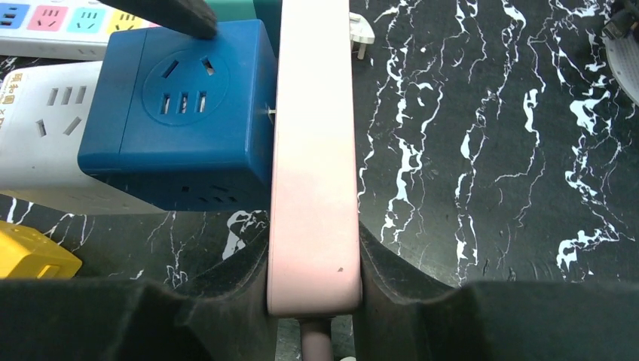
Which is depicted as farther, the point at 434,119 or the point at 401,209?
the point at 434,119

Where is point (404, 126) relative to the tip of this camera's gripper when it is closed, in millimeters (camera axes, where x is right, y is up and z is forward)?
(86, 76, 176)

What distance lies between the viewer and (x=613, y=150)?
12.33 inches

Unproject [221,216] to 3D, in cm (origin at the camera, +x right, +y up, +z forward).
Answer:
(-8.9, -2.9, 29.6)

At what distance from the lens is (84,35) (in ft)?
1.09

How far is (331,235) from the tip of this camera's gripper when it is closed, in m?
0.05

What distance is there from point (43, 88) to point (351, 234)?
0.14 meters

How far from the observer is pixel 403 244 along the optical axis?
0.28 meters

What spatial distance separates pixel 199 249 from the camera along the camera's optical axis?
286mm

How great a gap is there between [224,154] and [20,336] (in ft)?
0.24

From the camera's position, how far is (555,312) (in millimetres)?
32

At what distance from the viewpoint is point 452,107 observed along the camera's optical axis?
1.089 feet

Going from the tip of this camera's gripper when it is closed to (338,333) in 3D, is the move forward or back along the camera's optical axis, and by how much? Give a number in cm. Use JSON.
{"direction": "forward", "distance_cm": 11.3}

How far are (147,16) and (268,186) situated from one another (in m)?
0.07

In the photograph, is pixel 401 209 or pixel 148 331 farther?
pixel 401 209

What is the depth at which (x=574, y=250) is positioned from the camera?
28.1 centimetres

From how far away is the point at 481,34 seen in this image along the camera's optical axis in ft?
1.19

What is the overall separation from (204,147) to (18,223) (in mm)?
311

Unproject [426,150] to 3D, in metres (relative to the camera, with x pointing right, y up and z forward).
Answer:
(0.103, 0.033, 0.316)

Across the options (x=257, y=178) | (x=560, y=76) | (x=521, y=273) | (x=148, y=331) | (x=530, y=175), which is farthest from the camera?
(x=560, y=76)

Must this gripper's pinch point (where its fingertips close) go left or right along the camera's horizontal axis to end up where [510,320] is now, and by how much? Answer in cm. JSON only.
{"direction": "right", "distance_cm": 2.3}

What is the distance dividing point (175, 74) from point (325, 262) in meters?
0.08

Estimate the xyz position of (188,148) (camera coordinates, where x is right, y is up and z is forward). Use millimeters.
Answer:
(-42, 11, 103)

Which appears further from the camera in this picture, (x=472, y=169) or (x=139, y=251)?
(x=472, y=169)

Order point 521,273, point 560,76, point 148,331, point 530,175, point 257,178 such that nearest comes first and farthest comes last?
point 148,331
point 257,178
point 521,273
point 530,175
point 560,76

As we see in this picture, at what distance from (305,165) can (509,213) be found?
0.26m

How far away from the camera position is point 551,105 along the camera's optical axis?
0.33 m
